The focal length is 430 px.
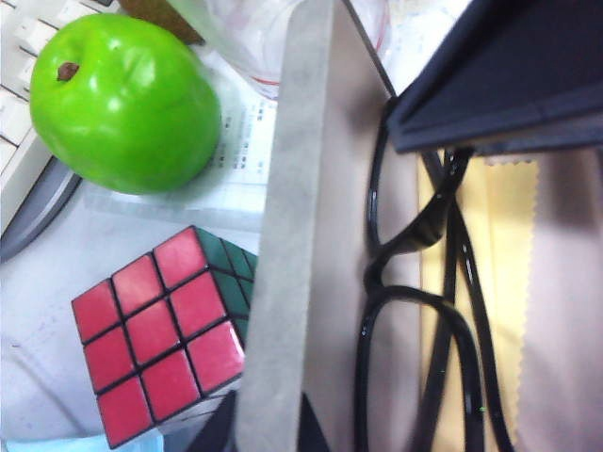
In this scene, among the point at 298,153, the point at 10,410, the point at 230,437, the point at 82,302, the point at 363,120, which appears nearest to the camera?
the point at 230,437

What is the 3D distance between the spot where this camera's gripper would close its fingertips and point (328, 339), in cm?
1.9

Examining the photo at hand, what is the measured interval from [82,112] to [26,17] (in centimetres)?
12.4

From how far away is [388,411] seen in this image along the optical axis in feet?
0.404

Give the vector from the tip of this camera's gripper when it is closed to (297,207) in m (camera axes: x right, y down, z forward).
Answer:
(0.006, -0.042, 0.003)

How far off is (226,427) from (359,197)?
0.072 meters

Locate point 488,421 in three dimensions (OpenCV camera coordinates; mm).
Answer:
(56, 61, 136)

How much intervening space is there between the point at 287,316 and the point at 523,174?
10.9 centimetres

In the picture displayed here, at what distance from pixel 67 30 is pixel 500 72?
0.583ft

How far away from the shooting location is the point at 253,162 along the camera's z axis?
0.700 ft

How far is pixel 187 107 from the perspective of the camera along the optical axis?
18.6 centimetres

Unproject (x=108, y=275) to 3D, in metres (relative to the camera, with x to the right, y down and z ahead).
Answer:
(-0.107, 0.026, 0.229)

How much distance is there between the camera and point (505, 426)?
0.134 meters

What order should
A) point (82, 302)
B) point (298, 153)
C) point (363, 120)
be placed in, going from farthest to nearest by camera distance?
point (82, 302)
point (363, 120)
point (298, 153)

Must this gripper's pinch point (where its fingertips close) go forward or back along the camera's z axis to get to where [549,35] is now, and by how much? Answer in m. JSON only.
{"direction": "back", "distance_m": 0.021}

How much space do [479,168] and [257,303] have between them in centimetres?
10.4

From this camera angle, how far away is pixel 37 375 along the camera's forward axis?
8.91 inches

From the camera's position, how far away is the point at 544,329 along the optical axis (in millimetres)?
139

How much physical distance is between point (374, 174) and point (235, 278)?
6.4 cm

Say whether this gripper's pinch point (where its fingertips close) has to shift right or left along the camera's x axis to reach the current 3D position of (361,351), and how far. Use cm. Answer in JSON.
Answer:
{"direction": "right", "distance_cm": 2.3}

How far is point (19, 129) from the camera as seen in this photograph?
22.7 cm

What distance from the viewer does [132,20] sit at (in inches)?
7.16

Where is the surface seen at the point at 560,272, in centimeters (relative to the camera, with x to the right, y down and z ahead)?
(8.2, 1.5, 14.1)

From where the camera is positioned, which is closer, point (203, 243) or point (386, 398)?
point (386, 398)

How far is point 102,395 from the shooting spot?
5.75 inches

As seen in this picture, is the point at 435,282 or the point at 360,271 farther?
the point at 435,282
